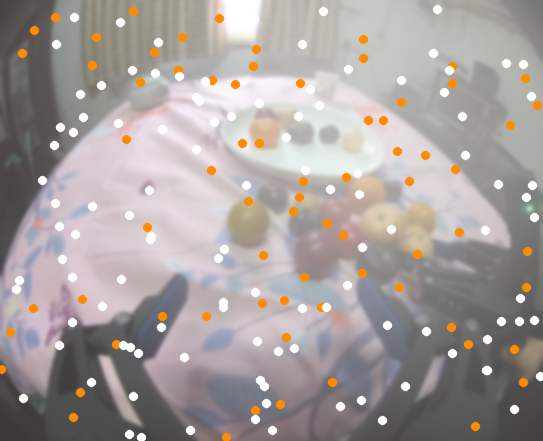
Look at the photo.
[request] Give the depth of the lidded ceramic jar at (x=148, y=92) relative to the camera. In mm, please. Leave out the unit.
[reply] 441
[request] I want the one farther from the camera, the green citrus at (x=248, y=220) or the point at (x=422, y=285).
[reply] green citrus at (x=248, y=220)
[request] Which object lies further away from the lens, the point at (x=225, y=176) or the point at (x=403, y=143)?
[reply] point at (x=403, y=143)
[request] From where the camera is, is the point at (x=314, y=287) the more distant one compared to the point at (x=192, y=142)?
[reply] no
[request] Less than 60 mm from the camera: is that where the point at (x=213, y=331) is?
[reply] no
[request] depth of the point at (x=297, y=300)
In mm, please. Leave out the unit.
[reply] 157
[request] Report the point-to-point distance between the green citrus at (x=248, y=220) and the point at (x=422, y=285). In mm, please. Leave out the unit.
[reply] 150
